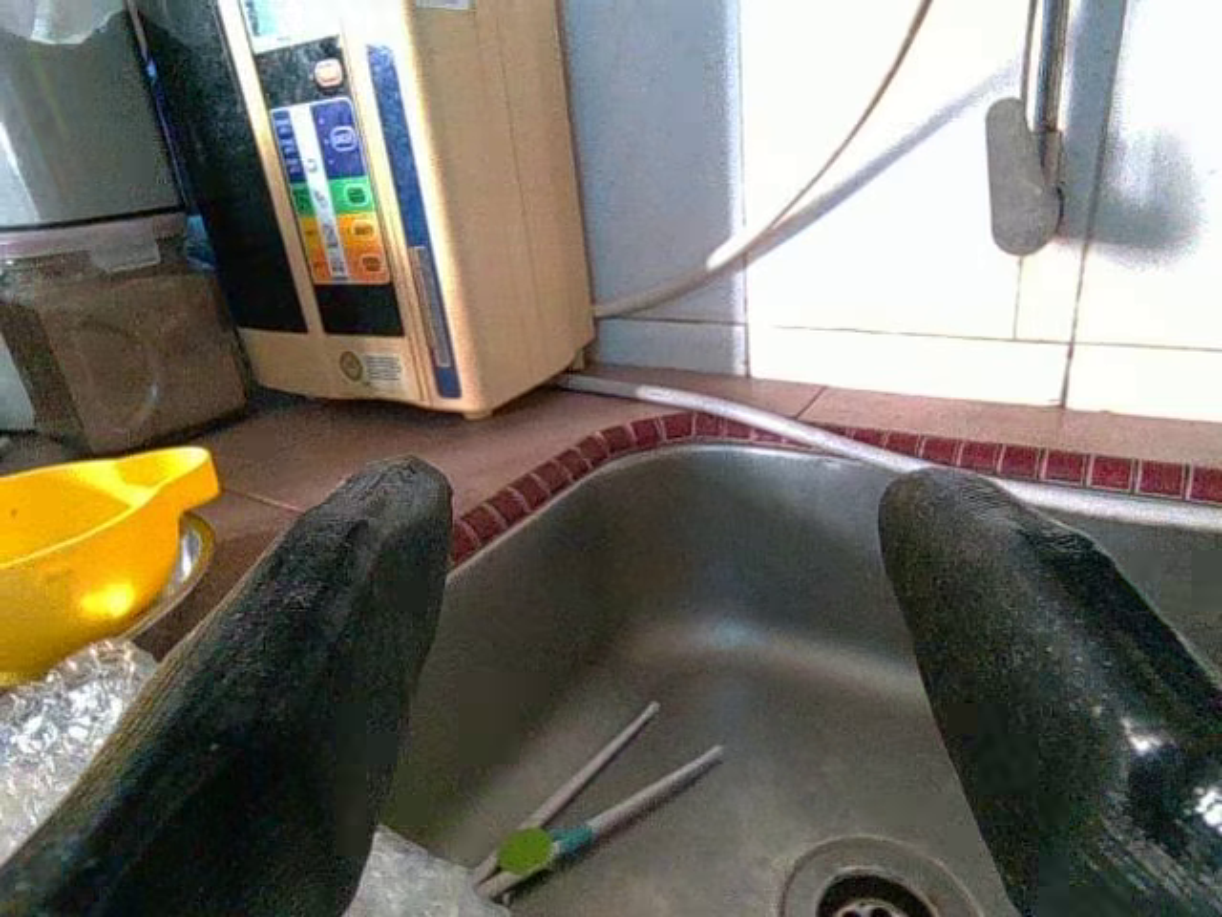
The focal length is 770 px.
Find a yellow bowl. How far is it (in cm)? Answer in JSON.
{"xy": [96, 568], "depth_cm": 26.7}
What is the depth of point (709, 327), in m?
0.521
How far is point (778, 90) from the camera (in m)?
0.441
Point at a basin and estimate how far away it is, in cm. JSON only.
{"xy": [707, 581], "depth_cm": 46.9}
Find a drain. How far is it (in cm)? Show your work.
Pixel: (854, 877)
Opposite edges: (791, 876), (951, 876)
Size in the image = 951 − 791 = 160 px
Actual size ≈ 7.2 cm
Distance from the camera = focal length × actual size ÷ size in the image = 770 × 7.2 ÷ 160 = 34.6 cm
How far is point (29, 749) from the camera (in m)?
0.211
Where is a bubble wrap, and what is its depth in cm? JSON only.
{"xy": [58, 717], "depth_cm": 22.1}
